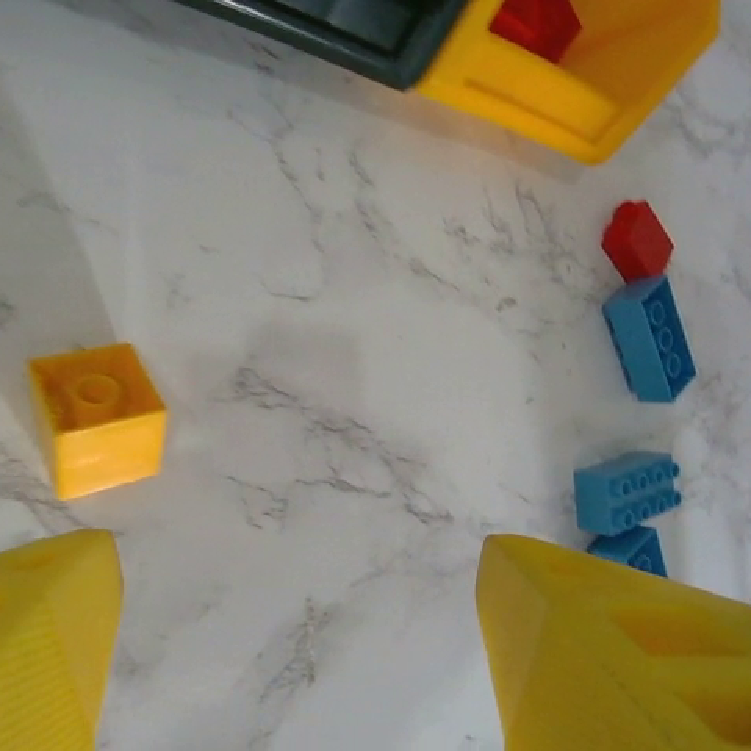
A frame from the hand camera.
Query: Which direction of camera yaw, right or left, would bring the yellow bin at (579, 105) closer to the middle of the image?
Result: right
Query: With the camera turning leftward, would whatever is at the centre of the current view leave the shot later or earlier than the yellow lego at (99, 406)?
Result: earlier
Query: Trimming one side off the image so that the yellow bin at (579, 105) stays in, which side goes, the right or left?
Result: left
